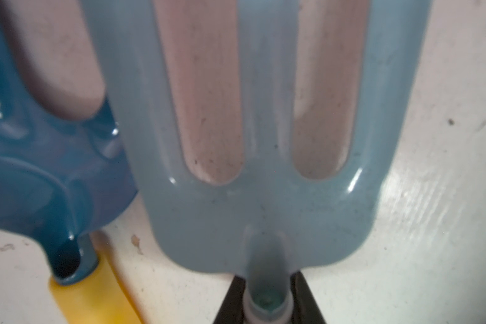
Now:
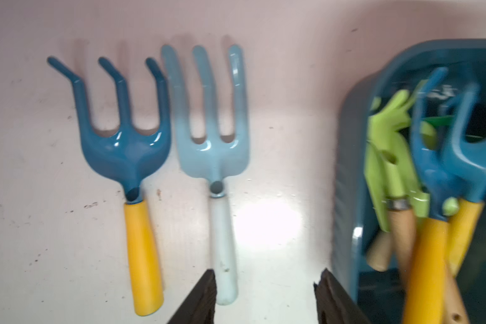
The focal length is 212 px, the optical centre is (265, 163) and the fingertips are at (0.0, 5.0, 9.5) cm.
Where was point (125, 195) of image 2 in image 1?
[50, 263]
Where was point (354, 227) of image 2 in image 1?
out of view
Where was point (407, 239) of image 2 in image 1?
out of view
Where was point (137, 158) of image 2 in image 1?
[66, 175]
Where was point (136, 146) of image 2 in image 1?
[57, 142]
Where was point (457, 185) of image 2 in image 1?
out of view
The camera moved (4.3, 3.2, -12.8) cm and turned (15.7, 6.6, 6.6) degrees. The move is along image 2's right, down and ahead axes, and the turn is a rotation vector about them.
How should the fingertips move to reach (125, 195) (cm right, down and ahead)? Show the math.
Same point in image 1: (50, 263)
Lens distortion: small
With the camera's turn undone = (50, 263) rotated by (-15.7, -6.6, -6.6) degrees = (-49, 413)
Parallax in y = 413 - 195 = 218 px
Pixels from centre = 413 - 163 = 250 px
Depth = (focal length * move down - pixels from centre * move ahead) / parallax = (212 * 3.2 - 250 * (-12.8)) / 218 = (678.4 - (-3200)) / 218 = 3878.4 / 218 = 17.8 cm
Right of the camera: about -11.8 cm
Down from the camera: about 2.5 cm
From the fingertips = (right, down, depth) - fingertips = (-11.8, 2.5, 17.8) - (0.0, 5.0, 9.5) = (-11.8, -2.5, 8.3) cm
Between the fingers? no
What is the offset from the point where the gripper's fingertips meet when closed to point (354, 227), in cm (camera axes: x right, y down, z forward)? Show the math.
Same point in image 1: out of view, so can't triangulate
Estimated depth: about 15.7 cm
Right of the camera: about 6.6 cm
Down from the camera: about 4.4 cm
From the fingertips = (right, down, depth) - fingertips = (6.6, 4.4, 15.7) - (0.0, 5.0, 9.5) = (6.6, -0.6, 6.2) cm
Between the fingers? no
